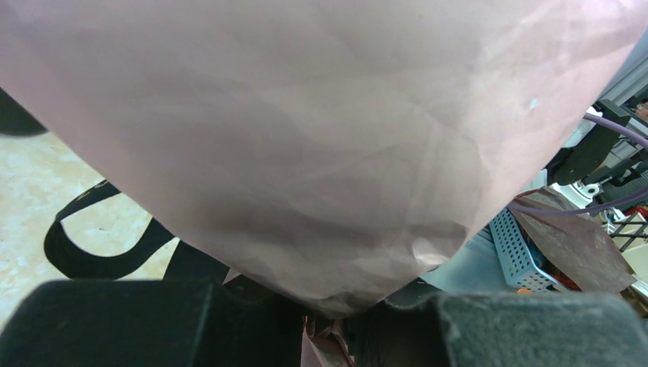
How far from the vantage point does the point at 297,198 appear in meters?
0.068

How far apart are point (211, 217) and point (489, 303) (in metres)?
0.057

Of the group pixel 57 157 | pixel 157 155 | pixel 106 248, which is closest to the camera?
pixel 157 155

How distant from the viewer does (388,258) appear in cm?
7.6

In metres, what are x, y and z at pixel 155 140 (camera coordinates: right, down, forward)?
(-0.034, -0.008, 0.064)

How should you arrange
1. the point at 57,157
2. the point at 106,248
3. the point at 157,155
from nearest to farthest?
the point at 157,155, the point at 106,248, the point at 57,157

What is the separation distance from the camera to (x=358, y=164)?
0.067 metres

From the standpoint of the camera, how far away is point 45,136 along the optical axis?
1.592 ft

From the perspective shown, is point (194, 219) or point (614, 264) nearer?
point (194, 219)

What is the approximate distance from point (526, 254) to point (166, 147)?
0.801m

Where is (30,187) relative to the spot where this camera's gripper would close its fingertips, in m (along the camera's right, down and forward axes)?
(-0.390, -0.014, 0.277)

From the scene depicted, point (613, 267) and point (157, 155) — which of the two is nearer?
point (157, 155)

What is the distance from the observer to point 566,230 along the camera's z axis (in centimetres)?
79.9

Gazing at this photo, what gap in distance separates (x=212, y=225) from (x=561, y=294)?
0.207 ft

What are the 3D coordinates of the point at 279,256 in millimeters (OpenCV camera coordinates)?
(-11, 16, 74)

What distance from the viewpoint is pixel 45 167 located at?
454mm

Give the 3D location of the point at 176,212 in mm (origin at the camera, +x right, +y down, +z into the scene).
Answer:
(-33, 6, 71)

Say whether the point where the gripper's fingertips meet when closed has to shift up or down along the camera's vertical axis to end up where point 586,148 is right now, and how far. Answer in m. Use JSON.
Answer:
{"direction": "up", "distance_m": 0.062}

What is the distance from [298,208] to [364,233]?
16mm

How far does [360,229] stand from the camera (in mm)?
72

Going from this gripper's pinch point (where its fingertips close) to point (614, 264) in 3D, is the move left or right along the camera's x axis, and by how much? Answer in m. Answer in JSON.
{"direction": "right", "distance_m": 0.730}

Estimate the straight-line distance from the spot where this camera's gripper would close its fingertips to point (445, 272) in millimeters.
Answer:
602

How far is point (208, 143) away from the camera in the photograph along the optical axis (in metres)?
0.064

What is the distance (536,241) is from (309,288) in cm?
79.7

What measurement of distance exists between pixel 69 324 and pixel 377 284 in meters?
0.056

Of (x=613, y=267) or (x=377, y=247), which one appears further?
(x=613, y=267)

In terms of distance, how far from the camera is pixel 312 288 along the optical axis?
2.99 inches
